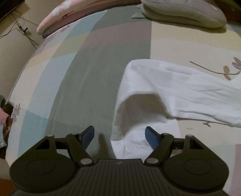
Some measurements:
The pink pillow at column 72, row 13 sits 51 centimetres from the camera.
In camera coordinates, point column 57, row 168 has a depth of 5 centimetres.
The depth at the sleeve at column 173, row 90 is 16 centimetres.
